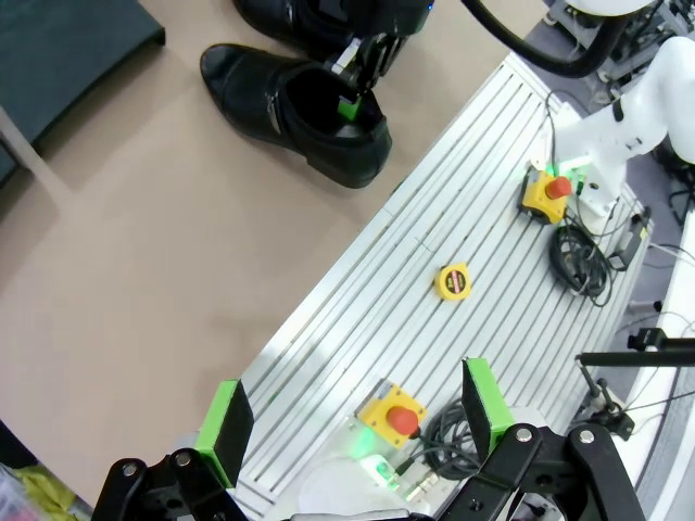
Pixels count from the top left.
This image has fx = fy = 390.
Operator: Estimate how far from the lens point <567, 159> is.
Robot: Approximately 702 mm.
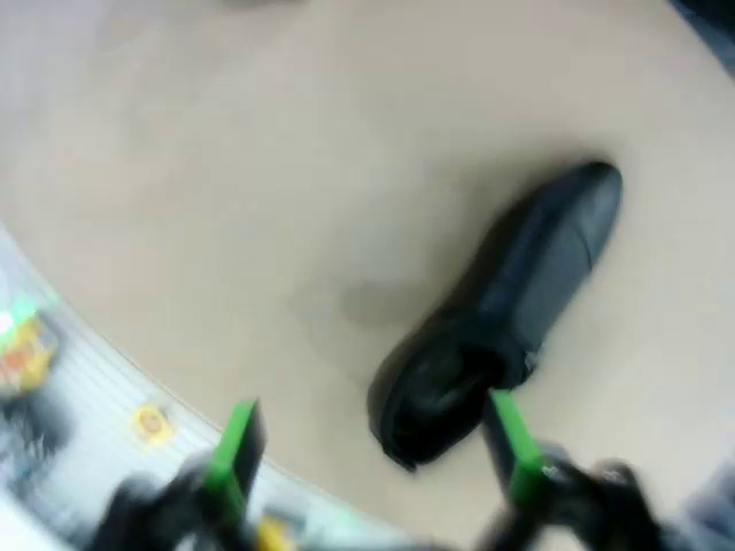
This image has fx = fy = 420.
Operator: Estimate how far from the lens point <504, 64> is.
Robot: Approximately 269 mm.
